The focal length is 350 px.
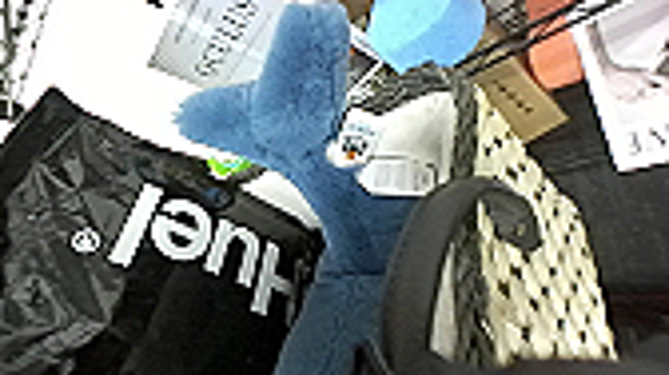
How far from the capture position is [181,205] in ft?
0.954

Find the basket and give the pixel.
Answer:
[531,265]

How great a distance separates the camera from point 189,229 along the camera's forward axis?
0.954ft

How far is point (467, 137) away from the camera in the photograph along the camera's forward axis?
18.1 centimetres

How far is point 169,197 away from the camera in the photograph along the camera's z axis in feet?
0.943

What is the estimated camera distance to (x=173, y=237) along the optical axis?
11.19 inches

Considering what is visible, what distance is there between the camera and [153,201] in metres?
0.280

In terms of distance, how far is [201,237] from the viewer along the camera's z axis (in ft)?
0.968

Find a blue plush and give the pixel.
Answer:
(324, 129)
